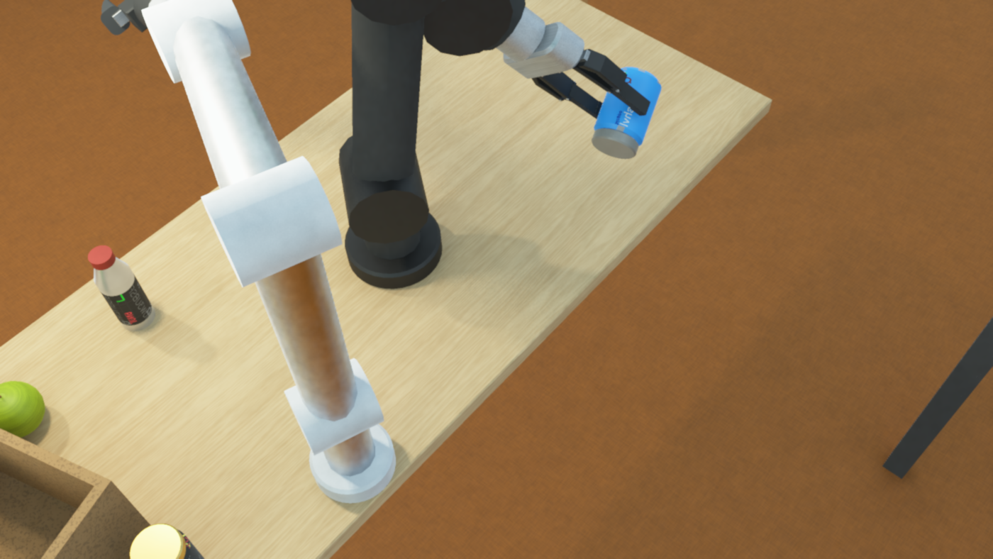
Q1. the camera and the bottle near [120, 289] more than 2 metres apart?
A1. No.

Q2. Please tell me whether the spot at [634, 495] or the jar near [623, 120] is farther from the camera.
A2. The spot at [634, 495].

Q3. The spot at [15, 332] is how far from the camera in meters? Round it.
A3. 2.4 metres.

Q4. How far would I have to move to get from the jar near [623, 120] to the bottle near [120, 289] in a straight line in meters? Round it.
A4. 0.7 metres.

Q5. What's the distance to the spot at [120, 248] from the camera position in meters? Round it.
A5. 2.5 metres.

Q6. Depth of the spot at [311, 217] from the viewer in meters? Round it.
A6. 0.7 metres.

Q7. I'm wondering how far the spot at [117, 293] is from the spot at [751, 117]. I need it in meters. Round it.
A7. 1.0 metres.

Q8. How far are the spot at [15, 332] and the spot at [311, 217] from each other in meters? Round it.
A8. 2.0 metres.

